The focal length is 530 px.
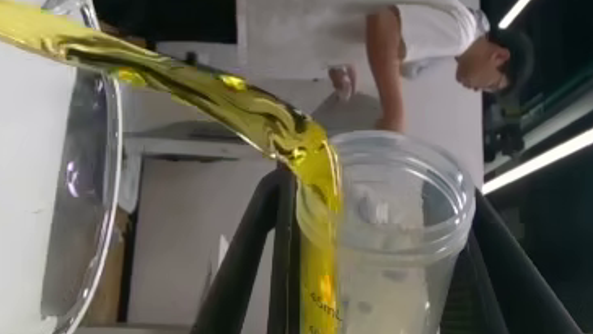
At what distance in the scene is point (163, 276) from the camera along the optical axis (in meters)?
3.189

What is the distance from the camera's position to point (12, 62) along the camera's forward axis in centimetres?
30.4

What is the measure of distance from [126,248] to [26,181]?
3.049 m

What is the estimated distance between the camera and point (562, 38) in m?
4.207

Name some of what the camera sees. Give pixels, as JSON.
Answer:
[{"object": "tube", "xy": [375, 302]}]

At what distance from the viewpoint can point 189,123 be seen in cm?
195.9

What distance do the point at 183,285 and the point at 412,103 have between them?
1800 millimetres

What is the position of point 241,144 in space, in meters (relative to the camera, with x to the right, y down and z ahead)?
(-0.200, -0.082, 2.013)

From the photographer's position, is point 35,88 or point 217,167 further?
point 217,167

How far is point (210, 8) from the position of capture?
4.800ft

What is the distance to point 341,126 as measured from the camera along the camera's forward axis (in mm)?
1966

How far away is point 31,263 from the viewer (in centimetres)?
33.1

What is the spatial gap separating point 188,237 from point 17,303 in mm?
3006

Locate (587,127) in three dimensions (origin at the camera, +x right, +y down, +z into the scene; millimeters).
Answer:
(2225, -299, 3949)

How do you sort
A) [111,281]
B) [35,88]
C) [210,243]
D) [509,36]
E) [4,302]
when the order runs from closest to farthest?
[4,302] → [35,88] → [509,36] → [111,281] → [210,243]

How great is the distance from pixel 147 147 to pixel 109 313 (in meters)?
1.301

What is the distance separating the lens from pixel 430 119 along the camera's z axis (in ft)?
10.848
